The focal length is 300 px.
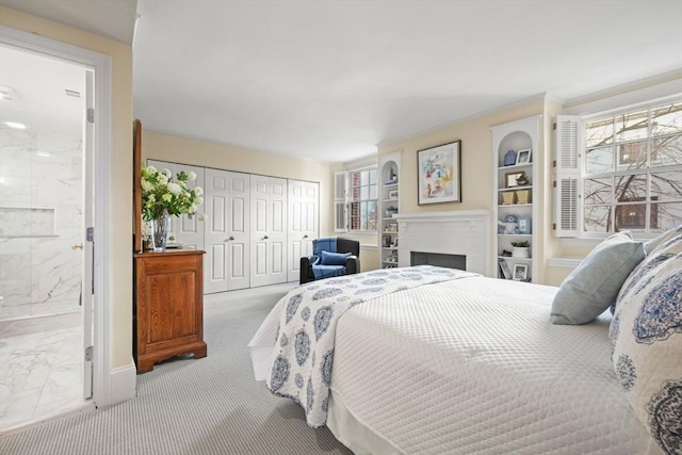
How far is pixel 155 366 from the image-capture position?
231 centimetres

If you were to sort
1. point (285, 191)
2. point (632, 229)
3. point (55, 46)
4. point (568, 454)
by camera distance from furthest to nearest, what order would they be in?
point (285, 191)
point (632, 229)
point (55, 46)
point (568, 454)

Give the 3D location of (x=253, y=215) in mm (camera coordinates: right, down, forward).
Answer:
(-1601, -213, 5395)

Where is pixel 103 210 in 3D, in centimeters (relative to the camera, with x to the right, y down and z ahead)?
(-145, -10, 181)

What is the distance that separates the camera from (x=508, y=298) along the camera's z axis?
5.31ft

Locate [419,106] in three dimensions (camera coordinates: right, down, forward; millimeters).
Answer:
(932, -1445, 3523)

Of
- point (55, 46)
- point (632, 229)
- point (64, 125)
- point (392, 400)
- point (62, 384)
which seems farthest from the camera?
point (64, 125)

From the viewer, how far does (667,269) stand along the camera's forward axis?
0.78 metres

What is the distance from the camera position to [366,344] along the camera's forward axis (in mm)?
1270

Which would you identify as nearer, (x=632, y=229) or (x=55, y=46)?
(x=55, y=46)

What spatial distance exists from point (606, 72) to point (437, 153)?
6.12 ft

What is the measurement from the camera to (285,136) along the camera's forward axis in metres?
4.67

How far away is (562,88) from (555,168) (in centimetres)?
82

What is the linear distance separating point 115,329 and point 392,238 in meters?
4.02

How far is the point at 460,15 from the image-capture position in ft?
6.66

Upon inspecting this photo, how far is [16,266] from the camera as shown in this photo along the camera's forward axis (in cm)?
356

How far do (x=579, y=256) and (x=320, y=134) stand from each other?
3.66 metres

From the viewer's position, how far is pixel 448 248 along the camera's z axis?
13.2 feet

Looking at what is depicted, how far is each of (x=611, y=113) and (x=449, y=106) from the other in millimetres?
1620

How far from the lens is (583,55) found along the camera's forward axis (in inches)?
98.9

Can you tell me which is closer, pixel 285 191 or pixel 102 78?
pixel 102 78

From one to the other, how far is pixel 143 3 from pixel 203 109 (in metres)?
1.77

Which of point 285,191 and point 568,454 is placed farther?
point 285,191
